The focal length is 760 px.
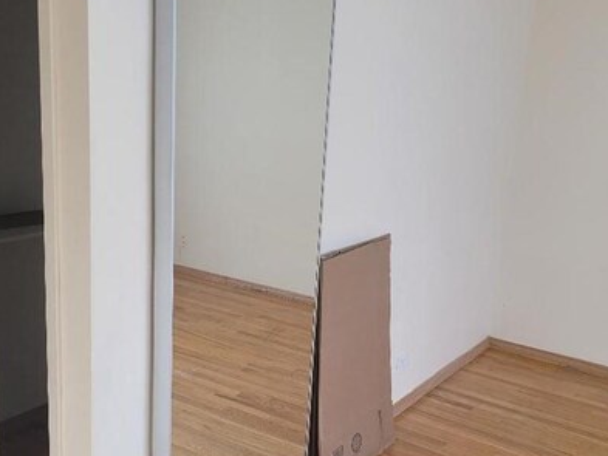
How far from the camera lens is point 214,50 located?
85.6 inches

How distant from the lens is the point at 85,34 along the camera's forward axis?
5.69ft

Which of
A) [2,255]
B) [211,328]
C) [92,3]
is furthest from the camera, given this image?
[2,255]

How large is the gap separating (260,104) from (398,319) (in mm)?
1368

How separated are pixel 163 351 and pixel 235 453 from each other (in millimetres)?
776

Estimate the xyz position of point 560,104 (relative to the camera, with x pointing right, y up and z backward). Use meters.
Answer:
(1.38, 0.67, -4.26)

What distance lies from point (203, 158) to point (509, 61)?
2406 millimetres

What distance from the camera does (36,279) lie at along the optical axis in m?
3.22

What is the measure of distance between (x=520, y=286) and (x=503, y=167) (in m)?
0.72

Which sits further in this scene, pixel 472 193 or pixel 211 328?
pixel 472 193

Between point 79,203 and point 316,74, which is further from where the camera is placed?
point 316,74

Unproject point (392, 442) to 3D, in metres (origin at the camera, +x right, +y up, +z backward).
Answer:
(0.38, -0.93, -3.32)

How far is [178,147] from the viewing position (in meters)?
2.03

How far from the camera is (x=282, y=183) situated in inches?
104

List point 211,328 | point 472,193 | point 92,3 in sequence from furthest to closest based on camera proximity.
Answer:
point 472,193 → point 211,328 → point 92,3

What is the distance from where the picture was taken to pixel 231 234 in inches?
97.1

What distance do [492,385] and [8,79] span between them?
2.82 metres

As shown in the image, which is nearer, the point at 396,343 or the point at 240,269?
the point at 240,269

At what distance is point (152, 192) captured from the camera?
6.49ft

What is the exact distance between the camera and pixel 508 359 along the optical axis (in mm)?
4454

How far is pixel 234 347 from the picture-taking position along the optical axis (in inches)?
103

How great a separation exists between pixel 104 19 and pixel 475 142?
8.28 ft

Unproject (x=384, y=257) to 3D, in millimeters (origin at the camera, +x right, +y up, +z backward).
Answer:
(326, -121, -3144)
